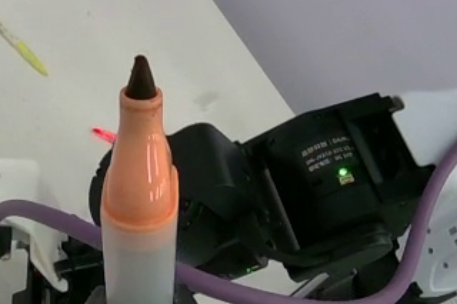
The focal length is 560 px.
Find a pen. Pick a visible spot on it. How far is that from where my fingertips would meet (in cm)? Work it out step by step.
Where the fingertips would meet: pixel (138, 295), depth ≈ 14.9 cm
Pen: pixel (137, 224), depth ≈ 9.8 cm
Ahead = object depth − fingertip depth = 9.8 − 14.9 = -5.1 cm
Right of the fingertips ≈ 0.0 cm
Down from the fingertips ≈ -1.9 cm
Total distance = √(ahead² + right² + down²) = √((-5.1)² + 0.0² + (-1.9)²) = 5.4 cm
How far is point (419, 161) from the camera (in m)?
0.28
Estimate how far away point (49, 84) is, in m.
0.59
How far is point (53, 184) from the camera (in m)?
0.53
